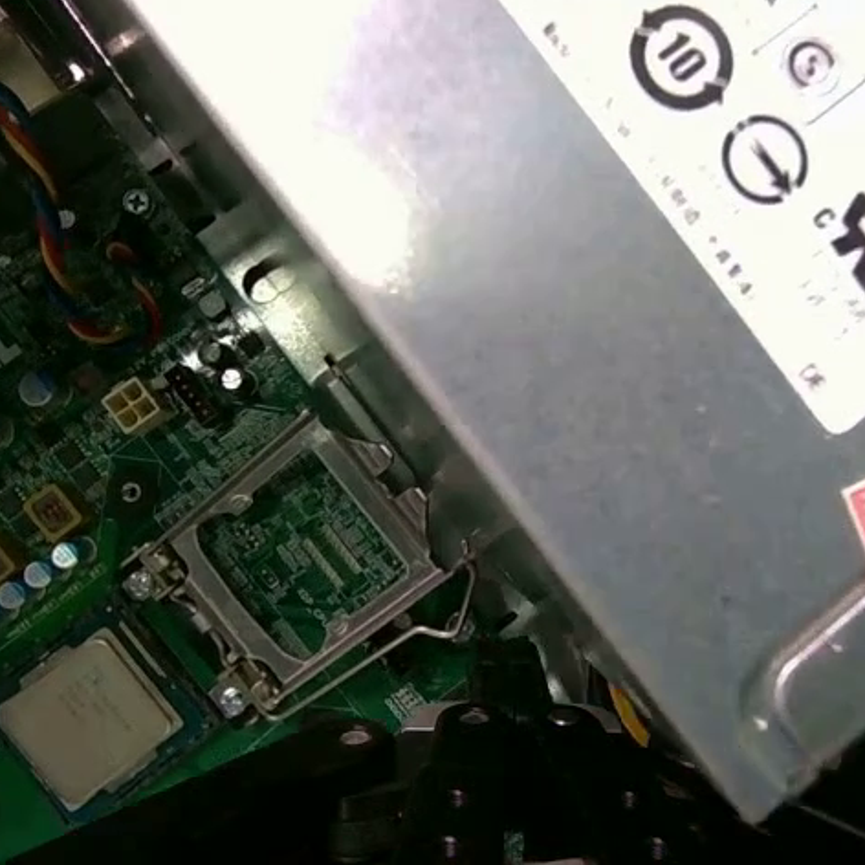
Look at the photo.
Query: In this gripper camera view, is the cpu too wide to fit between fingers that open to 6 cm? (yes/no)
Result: No
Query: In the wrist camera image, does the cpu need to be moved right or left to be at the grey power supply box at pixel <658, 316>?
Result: Right
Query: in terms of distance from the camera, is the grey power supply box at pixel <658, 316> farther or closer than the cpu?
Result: Closer
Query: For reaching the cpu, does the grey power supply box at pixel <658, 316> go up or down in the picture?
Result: Down
